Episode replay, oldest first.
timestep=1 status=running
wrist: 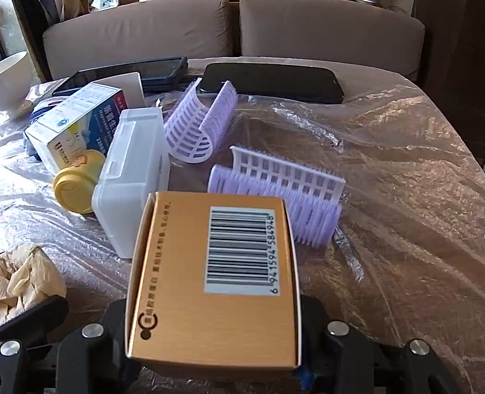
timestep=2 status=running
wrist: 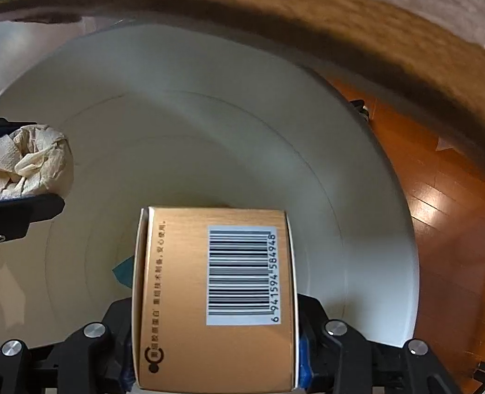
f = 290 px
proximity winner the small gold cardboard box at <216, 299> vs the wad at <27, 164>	the small gold cardboard box
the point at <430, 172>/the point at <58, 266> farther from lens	the point at <430, 172>
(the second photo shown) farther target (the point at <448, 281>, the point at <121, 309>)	the point at <448, 281>
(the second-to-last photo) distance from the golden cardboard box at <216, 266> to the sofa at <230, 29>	130.5 centimeters
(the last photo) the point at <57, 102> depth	13.4 centimeters
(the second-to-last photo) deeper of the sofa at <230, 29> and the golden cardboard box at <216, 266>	the sofa
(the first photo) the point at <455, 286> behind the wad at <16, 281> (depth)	3.2 centimeters
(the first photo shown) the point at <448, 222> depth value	17.0 centimeters
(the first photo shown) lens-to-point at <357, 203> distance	18.0 centimeters
